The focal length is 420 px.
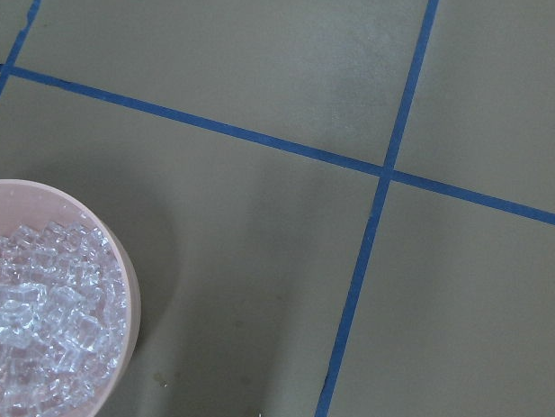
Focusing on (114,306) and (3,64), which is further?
(3,64)

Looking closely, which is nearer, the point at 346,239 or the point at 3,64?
the point at 346,239

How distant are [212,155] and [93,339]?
0.632 feet

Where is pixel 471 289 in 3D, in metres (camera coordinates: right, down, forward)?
(0.173, 0.072, 0.372)

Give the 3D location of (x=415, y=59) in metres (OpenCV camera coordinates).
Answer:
(0.137, -0.148, 0.414)

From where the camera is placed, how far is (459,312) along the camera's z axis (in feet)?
1.21

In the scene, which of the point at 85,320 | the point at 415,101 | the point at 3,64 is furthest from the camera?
the point at 3,64

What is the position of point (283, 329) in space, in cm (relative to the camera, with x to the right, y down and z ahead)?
(0.6, 10.8, 37.3)

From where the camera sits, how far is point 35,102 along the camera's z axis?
0.42 m

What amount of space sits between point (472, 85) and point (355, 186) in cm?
15.4

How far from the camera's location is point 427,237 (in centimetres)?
38.2

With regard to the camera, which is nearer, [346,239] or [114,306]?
[114,306]

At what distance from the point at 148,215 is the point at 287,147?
14.8 centimetres

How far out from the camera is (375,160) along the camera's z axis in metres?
0.40

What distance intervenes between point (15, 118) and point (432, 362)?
1.520 ft

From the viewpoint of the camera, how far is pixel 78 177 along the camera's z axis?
0.41 metres

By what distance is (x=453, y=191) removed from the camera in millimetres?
389

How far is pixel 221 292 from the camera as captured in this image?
0.38 metres

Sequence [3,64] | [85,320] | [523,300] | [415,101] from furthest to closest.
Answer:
[3,64]
[415,101]
[523,300]
[85,320]

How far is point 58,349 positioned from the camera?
1.112 ft

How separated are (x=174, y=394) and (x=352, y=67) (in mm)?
350

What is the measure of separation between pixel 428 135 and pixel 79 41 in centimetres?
36.9

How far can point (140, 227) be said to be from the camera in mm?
395
